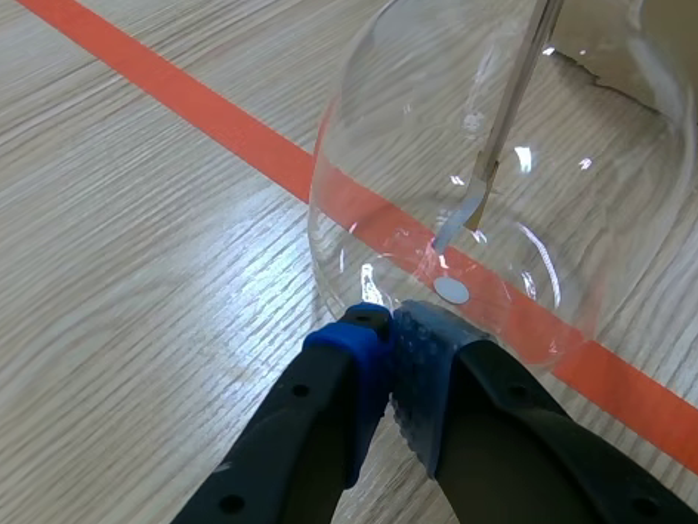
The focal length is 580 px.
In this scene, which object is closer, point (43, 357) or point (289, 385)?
point (289, 385)

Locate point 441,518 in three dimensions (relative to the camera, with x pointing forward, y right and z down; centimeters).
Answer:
(14.9, 2.5, 6.8)

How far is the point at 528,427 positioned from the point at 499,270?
121 millimetres

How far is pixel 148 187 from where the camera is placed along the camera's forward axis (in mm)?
215

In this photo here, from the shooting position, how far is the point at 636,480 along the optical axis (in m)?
0.07

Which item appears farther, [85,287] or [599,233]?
[599,233]

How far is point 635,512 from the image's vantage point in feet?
0.21

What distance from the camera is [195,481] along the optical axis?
0.498 ft

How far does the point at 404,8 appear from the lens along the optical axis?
288 millimetres

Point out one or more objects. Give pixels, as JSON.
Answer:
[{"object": "thin rod", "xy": [521, 85]}]

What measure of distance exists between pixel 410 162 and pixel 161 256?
0.328ft

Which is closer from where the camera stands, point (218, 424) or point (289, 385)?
point (289, 385)

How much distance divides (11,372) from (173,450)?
0.06m

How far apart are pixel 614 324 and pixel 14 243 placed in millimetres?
203

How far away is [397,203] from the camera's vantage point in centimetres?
21.6

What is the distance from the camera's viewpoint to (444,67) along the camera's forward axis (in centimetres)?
26.2

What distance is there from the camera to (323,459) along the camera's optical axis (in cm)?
8.7

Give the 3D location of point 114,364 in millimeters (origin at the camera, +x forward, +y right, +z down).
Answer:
(172, -70, 31)
